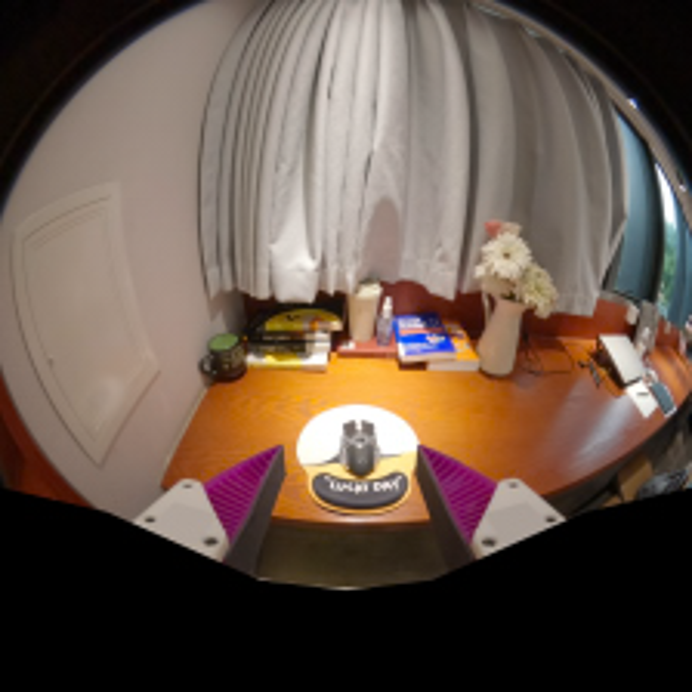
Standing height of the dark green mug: 101 millimetres
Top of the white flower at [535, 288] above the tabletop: 312 millimetres
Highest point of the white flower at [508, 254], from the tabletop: 368 millimetres
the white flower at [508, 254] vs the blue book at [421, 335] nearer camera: the white flower
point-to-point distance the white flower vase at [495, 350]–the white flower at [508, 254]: 264 millimetres
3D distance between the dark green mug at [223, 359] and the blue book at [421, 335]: 522 millimetres
